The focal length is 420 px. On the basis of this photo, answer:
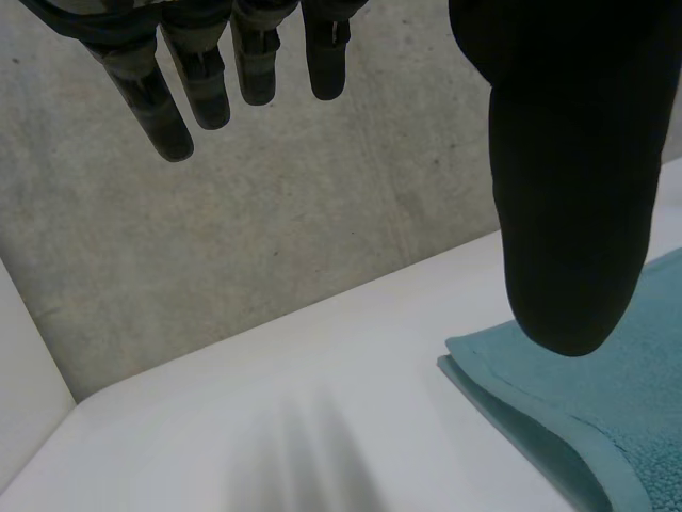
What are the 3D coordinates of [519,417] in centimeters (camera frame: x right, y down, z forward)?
(13.0, 11.6, 30.5)

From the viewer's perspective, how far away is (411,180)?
705 millimetres

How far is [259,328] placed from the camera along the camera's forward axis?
66.9 centimetres

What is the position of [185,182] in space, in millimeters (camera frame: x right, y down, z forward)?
(-234, -115, 626)

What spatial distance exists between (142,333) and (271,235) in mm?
249

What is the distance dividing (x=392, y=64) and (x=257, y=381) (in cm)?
52.5

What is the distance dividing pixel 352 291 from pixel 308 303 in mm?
75

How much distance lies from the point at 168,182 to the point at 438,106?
450 mm

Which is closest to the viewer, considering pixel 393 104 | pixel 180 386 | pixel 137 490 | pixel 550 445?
pixel 550 445

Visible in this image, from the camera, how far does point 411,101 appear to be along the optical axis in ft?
2.254

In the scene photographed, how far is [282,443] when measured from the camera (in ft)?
1.203

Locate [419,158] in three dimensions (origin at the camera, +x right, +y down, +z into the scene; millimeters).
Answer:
(130, -170, 703)

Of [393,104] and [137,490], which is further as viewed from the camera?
[393,104]

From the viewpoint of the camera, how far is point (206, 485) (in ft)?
1.123

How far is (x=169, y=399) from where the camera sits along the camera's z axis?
522 mm

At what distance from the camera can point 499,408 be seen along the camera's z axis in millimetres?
321

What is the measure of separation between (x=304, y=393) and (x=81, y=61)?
21.36 inches

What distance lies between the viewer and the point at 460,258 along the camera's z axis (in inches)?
26.47

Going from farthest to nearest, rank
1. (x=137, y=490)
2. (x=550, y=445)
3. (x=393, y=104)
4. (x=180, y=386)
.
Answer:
1. (x=393, y=104)
2. (x=180, y=386)
3. (x=137, y=490)
4. (x=550, y=445)

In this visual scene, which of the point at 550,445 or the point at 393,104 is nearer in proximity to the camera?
the point at 550,445

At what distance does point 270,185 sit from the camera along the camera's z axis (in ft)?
2.145

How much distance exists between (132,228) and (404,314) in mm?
416
